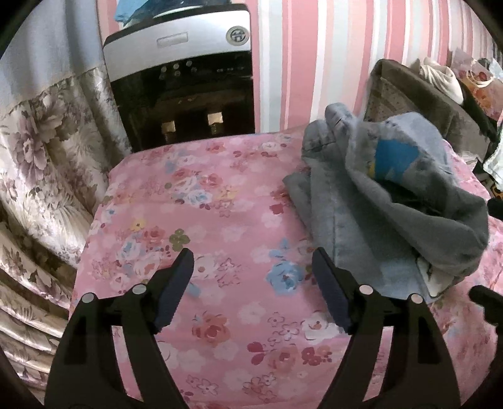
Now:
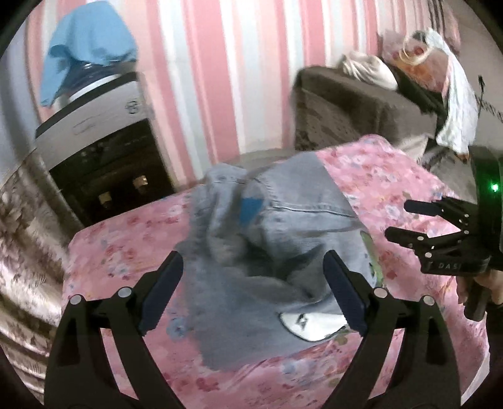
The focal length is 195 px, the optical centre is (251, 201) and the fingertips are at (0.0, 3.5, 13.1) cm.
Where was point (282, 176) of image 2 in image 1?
[407, 127]
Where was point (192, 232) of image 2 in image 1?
[308, 166]
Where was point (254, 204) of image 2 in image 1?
[403, 147]
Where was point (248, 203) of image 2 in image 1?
[391, 145]
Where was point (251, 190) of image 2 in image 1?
[389, 132]
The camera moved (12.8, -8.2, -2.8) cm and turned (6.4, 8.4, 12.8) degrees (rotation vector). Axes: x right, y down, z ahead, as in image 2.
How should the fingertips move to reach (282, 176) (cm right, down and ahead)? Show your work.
Same point in image 1: (407, 127)
Lens distortion: too large to triangulate
Depth ≈ 24.4 cm
Right of the camera ≈ 3.9 cm
Down from the camera ≈ -3.3 cm
From the fingertips = (right, down, depth) − fingertips = (3.9, -3.3, 24.4) − (0.0, 3.5, 13.1) = (3.9, -6.8, 11.3) cm
Between the fingers? no
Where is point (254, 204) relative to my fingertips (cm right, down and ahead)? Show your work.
Same point in image 1: (403, 147)
Lens distortion: too large to triangulate
Depth ≈ 21.4 cm
Right of the camera = (x − centre x) × depth / focal length = (254 − 251) × 21.4 / 195 = 0.3 cm
Down from the camera = (y − centre y) × depth / focal length = (204 − 201) × 21.4 / 195 = 0.3 cm
From the fingertips = (right, down, depth) − fingertips = (0.3, 0.3, 21.4) − (0.0, 3.5, 13.1) = (0.3, -3.2, 8.3) cm
Between the fingers? no
